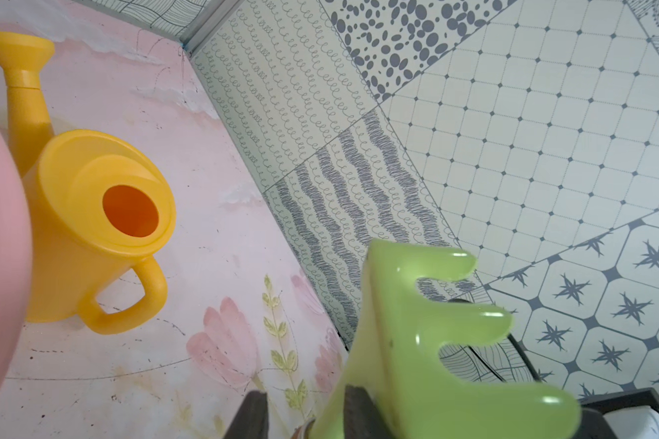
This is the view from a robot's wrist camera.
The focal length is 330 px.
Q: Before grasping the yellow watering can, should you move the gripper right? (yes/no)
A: no
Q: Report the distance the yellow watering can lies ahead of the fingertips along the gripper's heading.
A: 13.3 cm
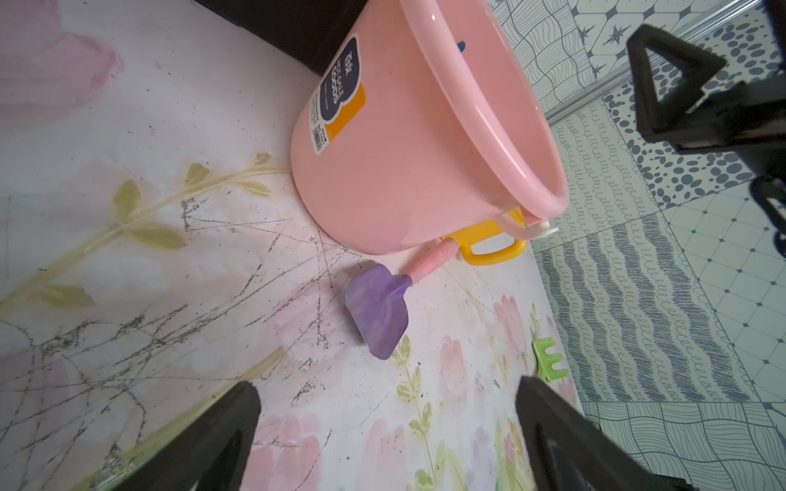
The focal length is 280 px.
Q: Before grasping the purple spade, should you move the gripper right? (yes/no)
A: no
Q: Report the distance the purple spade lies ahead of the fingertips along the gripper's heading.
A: 16.5 cm
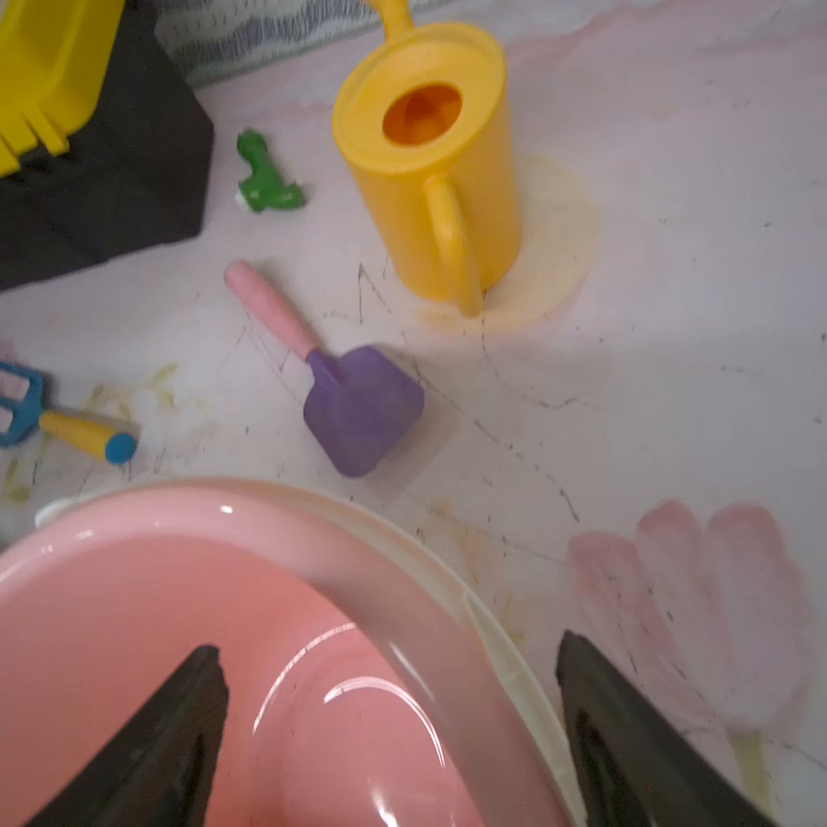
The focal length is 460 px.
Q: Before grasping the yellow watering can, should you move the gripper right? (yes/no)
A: yes
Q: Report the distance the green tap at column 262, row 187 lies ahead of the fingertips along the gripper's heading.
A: 37.8 cm
